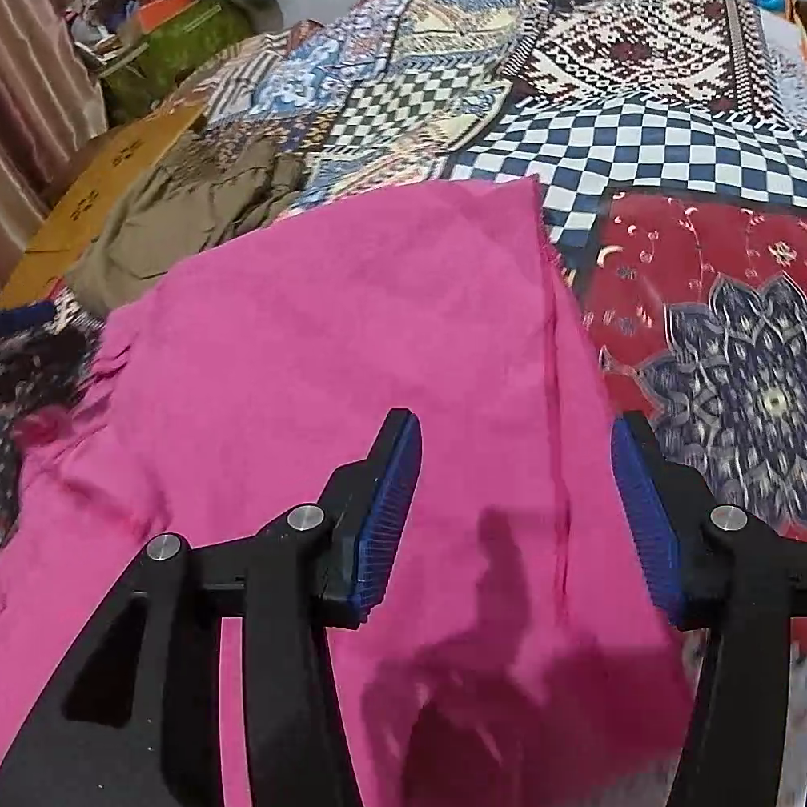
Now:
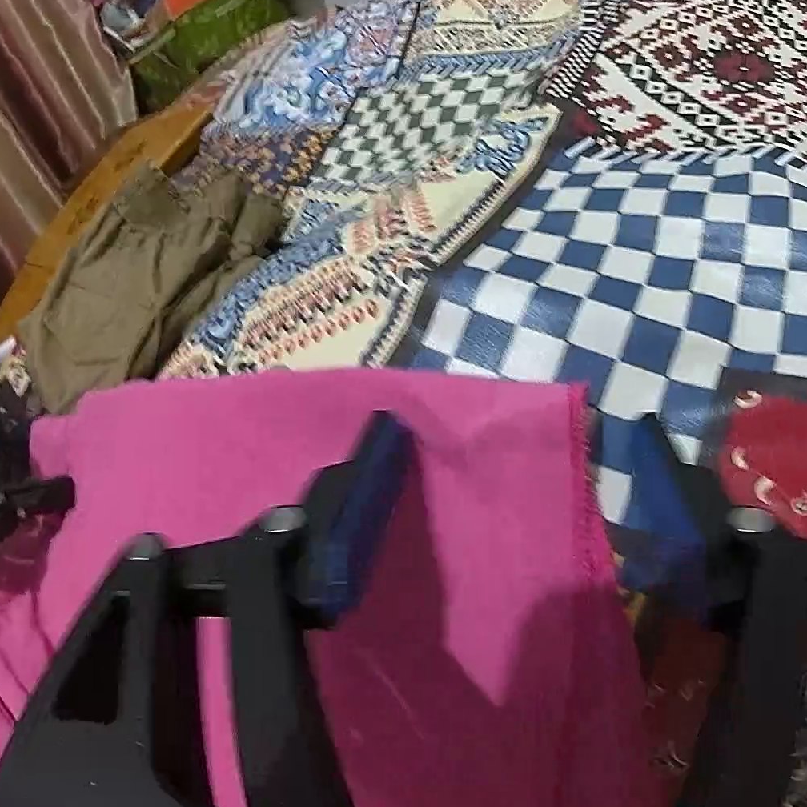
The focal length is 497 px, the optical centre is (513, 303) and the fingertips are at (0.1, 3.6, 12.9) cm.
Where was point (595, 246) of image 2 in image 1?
[535, 144]
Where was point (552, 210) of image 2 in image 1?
[510, 131]
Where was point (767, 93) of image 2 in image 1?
[642, 65]
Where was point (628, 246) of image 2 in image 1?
[553, 143]
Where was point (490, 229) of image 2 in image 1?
[475, 140]
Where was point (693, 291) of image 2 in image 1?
[589, 158]
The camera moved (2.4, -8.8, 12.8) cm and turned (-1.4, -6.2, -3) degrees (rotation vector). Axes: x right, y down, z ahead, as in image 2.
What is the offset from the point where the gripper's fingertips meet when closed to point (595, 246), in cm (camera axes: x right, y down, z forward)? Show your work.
Match in image 1: (535, 144)
Lens distortion: too large to triangulate
Depth by eye ≈ 16.9 cm
Right of the camera = (x − centre x) × depth / focal length = (595 − 513) × 16.9 / 497 = 2.8 cm
Down from the camera = (y − centre y) × depth / focal length = (246 − 303) × 16.9 / 497 = -1.9 cm
From the fingertips = (right, down, depth) − fingertips = (2.8, -1.9, 16.9) − (0.1, 3.6, 12.9) = (2.7, -5.5, 4.0) cm
Between the fingers? no
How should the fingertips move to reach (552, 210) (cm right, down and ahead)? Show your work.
Match in image 1: (510, 131)
Lens distortion: too large to triangulate
Depth by eye ≈ 18.2 cm
Right of the camera = (x − centre x) × depth / focal length = (552 − 513) × 18.2 / 497 = 1.4 cm
Down from the camera = (y − centre y) × depth / focal length = (210 − 303) × 18.2 / 497 = -3.4 cm
From the fingertips = (right, down, depth) − fingertips = (1.4, -3.4, 18.2) − (0.1, 3.6, 12.9) = (1.3, -7.0, 5.3) cm
Between the fingers? no
